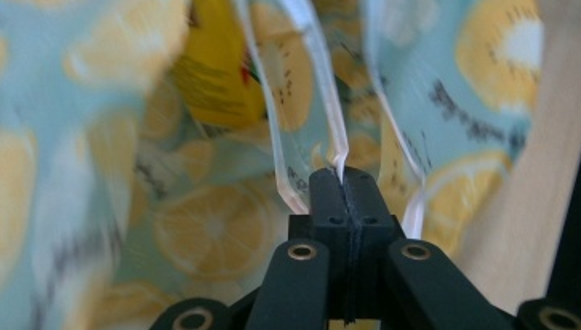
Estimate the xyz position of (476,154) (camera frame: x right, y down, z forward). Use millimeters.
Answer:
(61, -3, 112)

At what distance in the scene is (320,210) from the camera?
0.084m

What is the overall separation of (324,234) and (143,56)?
68mm

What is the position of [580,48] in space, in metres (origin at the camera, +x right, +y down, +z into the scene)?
(0.196, -0.079, 0.229)

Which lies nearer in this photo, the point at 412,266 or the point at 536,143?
the point at 412,266

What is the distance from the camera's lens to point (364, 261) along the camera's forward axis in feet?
0.256

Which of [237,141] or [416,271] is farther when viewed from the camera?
[237,141]

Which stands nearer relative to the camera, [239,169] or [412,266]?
[412,266]

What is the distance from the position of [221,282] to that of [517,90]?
152 millimetres

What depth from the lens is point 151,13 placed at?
9.6 centimetres

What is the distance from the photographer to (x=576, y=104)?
0.206 m

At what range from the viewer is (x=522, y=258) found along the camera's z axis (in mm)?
164

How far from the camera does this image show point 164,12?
9.5cm

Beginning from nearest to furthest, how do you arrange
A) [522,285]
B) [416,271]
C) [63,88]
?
[416,271], [63,88], [522,285]

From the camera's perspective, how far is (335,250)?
0.255 feet

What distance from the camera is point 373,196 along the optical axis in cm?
9.0

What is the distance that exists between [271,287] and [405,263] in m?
0.026

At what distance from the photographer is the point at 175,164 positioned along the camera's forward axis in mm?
196

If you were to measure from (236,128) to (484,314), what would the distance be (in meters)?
0.165

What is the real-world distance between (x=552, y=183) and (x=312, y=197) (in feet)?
0.539

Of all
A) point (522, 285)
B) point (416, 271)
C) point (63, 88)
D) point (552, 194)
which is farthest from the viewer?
point (552, 194)

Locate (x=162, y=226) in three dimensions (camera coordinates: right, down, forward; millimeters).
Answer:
(-68, 33, 187)
